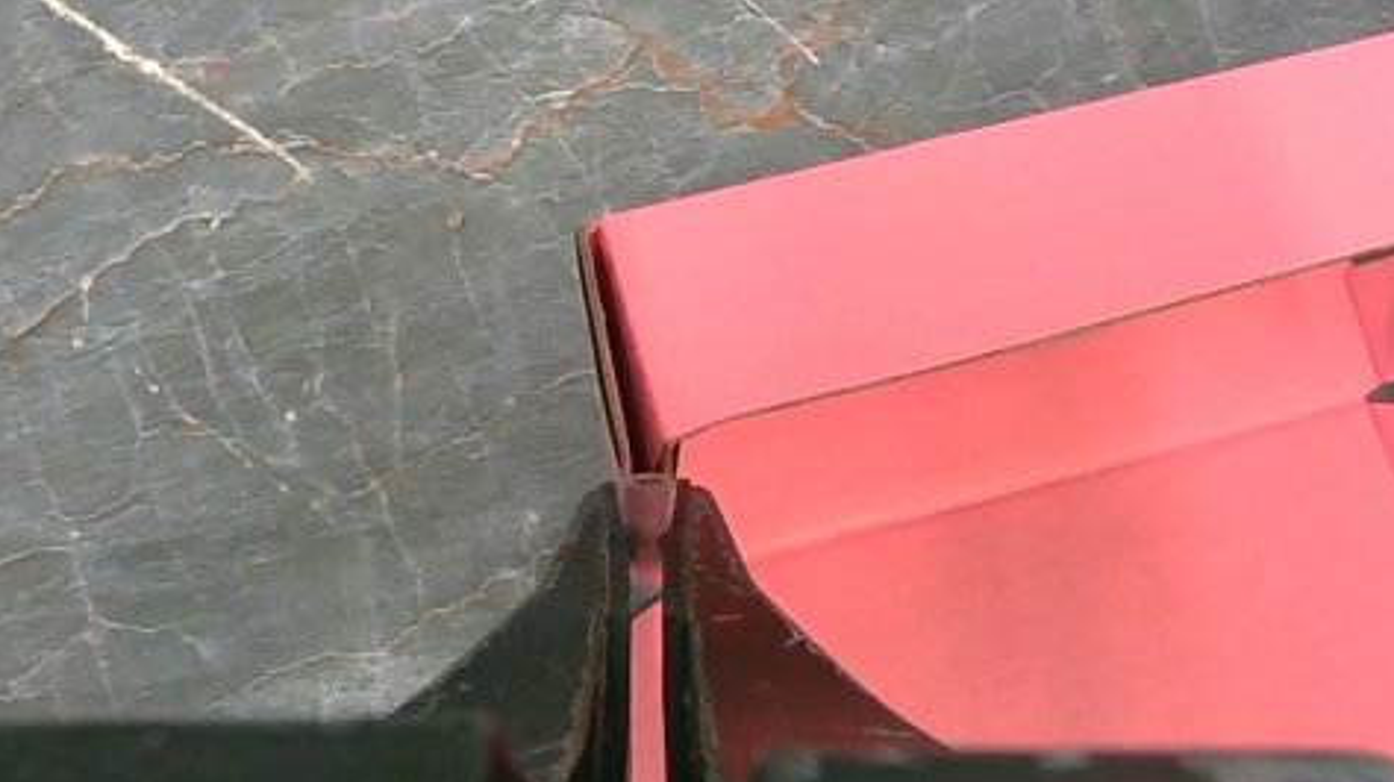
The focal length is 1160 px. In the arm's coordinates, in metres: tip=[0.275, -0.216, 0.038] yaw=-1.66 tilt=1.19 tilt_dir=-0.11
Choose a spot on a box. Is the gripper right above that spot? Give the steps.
Box: at (1016, 389)
Where the gripper would land: (652, 526)
Gap right in the picture ≈ 0.057 m
Gap up in the picture ≈ 0.025 m
Picture right, in the arm's axes = (cos(yaw), sin(yaw)) = (cos(-1.66), sin(-1.66)) = (-0.089, -0.996)
Picture up, in the arm's axes = (-sin(yaw), cos(yaw)) = (0.996, -0.089)
Move = gap right · picture right + gap up · picture up = 0.057 · (-0.089, -0.996) + 0.025 · (0.996, -0.089) = (0.020, -0.059) m
Goal = tip + move = (0.275, -0.216) + (0.020, -0.059) = (0.295, -0.275) m
Distance to move = √(0.020² + (-0.059)²) = 0.062 m
Lined up (within 0.02 m)? 0.062 ≥ 0.02, so no
